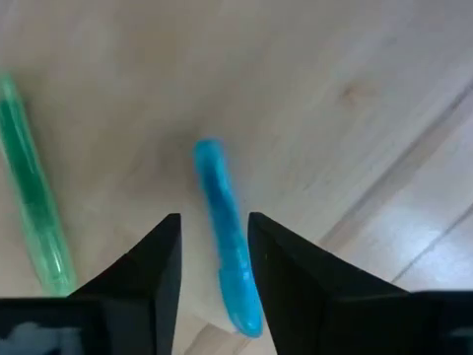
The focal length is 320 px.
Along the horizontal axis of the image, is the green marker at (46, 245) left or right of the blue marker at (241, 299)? left
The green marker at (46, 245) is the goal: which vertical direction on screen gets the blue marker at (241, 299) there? up
